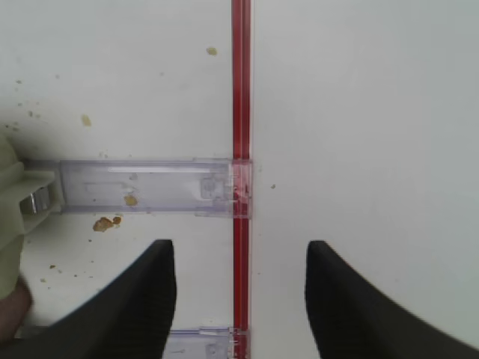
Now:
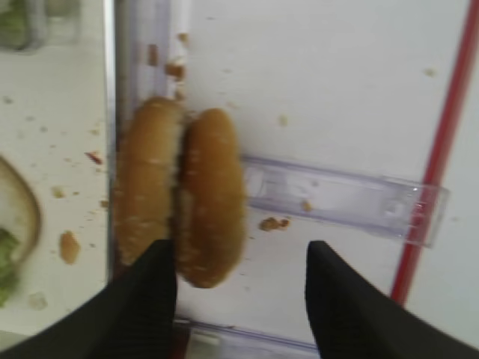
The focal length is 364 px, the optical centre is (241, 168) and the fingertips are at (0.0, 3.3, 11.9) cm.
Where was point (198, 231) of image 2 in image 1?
out of view
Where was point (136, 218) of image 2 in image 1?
out of view
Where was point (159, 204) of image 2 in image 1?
out of view
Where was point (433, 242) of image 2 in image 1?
[253, 213]
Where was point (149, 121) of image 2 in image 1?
out of view
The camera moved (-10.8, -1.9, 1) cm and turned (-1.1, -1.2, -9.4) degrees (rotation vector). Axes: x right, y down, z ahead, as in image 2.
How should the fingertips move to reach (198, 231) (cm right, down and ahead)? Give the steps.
Match in image 1: out of view, so can't triangulate
Depth by eye ≈ 14.8 cm
Right of the camera = (x - centre x) · depth / focal length = (198 - 241) · 14.8 / 364 = -1.7 cm
Down from the camera = (y - centre y) · depth / focal length = (231 - 168) · 14.8 / 364 = 2.6 cm
From the fingertips = (right, down, depth) - fingertips = (-1.7, 2.6, 14.8) - (0.0, 3.3, 11.9) = (-1.7, -0.7, 2.9) cm
Between the fingers? no
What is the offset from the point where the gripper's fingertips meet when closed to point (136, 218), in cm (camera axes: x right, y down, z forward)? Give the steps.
Match in image 1: out of view, so can't triangulate
Depth by eye ≈ 14.0 cm
Right of the camera = (x - centre x) · depth / focal length = (136 - 241) · 14.0 / 364 = -4.0 cm
Down from the camera = (y - centre y) · depth / focal length = (218 - 168) · 14.0 / 364 = 1.9 cm
From the fingertips = (right, down, depth) - fingertips = (-4.0, 1.9, 14.0) - (0.0, 3.3, 11.9) = (-4.0, -1.4, 2.1) cm
Between the fingers? no
